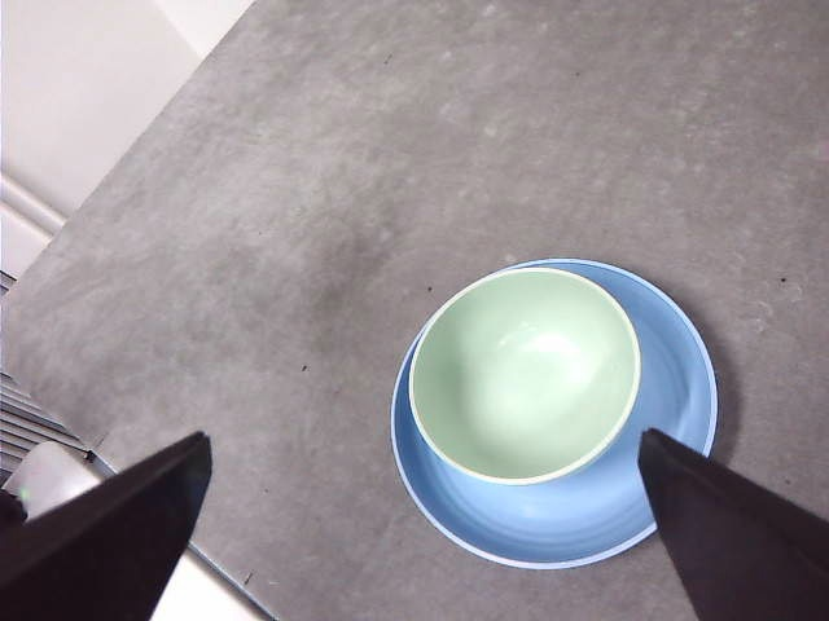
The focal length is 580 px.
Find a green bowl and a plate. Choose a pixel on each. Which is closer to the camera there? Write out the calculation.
Green bowl: at (525, 375), depth ≈ 39.2 cm
Plate: at (574, 520), depth ≈ 33.3 cm
Comparison: 33.3 < 39.2
Closer: plate
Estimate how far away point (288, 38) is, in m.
0.763
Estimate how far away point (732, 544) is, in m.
0.090
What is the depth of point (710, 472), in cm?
9.9
